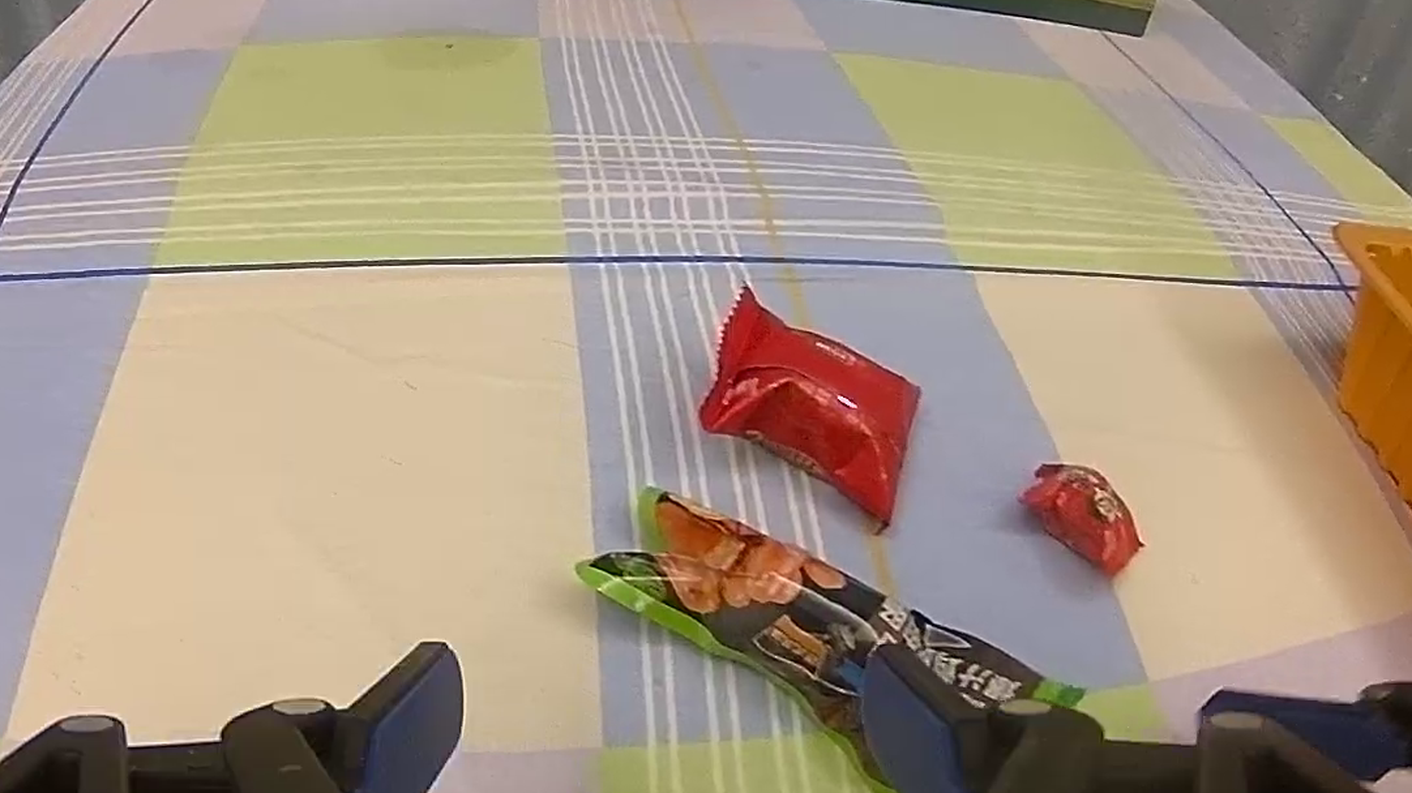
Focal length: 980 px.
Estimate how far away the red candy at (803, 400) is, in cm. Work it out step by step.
Physical size ≈ 5.8 cm
Endpoints: (717, 353), (903, 455)
Size in pixels = √((903 − 717)² + (455 − 353)²) = 212 px
Depth = focal length × physical size ÷ size in pixels = 980 × 5.8 ÷ 212 = 26.8 cm
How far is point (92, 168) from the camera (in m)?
0.337
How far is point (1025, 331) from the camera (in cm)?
33.0
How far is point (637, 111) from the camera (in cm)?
39.9
